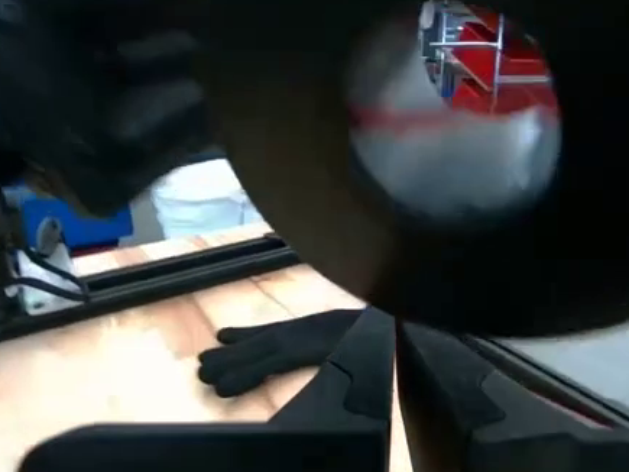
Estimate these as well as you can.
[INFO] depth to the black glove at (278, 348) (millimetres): 419
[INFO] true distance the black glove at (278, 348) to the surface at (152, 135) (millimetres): 342
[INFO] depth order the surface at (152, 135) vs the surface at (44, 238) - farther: surface at (44, 238)
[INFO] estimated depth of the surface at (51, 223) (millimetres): 641
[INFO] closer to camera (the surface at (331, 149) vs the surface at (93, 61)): surface at (331, 149)
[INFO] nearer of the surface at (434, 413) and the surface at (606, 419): surface at (434, 413)
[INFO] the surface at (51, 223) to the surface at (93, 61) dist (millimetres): 625
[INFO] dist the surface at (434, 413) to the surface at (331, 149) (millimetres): 43
